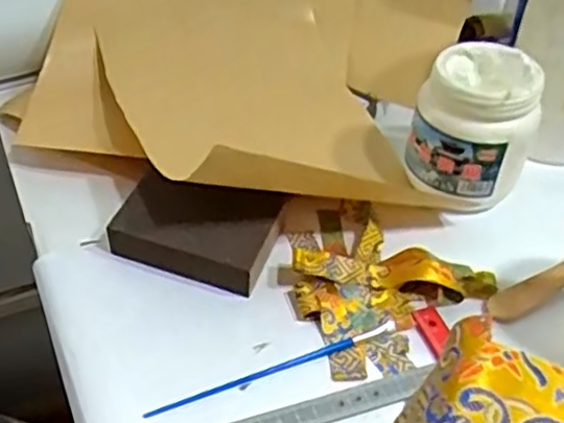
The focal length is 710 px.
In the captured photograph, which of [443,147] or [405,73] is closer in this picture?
[443,147]

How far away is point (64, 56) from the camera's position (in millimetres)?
526

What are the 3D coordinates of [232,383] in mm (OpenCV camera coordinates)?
(-27, 95, 386)

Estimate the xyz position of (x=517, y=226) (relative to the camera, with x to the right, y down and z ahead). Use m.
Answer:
(0.158, 0.010, 0.491)

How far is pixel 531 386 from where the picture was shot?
0.601 feet

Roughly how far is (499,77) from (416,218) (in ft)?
0.36

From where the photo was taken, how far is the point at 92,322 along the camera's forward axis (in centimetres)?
41.8

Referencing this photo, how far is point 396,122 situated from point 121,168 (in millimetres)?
223

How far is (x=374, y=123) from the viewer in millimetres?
555

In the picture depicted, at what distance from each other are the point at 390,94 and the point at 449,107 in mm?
153

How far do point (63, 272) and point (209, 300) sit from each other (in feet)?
0.32

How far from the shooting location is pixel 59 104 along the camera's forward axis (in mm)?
520

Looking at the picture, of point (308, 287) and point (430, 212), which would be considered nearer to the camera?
point (308, 287)

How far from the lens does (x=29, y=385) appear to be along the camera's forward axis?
2.971ft

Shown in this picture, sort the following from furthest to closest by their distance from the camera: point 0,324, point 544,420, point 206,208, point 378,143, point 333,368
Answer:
1. point 0,324
2. point 378,143
3. point 206,208
4. point 333,368
5. point 544,420

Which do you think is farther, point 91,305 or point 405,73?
point 405,73

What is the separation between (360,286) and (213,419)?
0.406 ft

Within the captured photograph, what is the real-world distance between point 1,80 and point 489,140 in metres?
0.39

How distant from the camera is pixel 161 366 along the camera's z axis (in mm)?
393

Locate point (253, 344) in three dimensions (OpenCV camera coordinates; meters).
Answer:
(-0.017, 0.076, 0.406)

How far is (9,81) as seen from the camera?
0.58 meters

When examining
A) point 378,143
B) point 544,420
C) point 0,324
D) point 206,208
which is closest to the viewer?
point 544,420

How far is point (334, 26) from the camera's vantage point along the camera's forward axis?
62.6 cm
